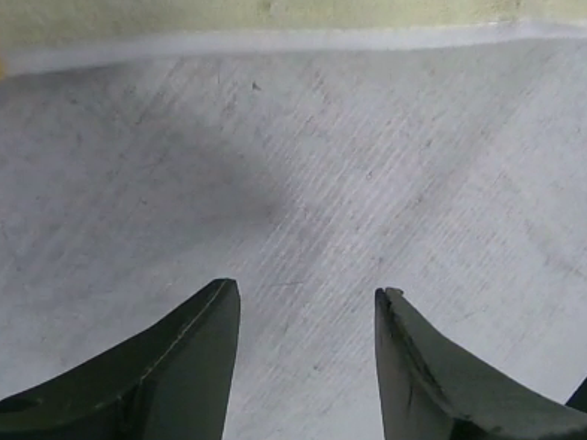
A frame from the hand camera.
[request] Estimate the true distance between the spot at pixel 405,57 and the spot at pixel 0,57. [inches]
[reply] Approximately 4 in.
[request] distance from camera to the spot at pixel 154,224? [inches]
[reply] Approximately 6 in.
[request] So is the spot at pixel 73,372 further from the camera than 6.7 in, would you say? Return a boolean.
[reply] False
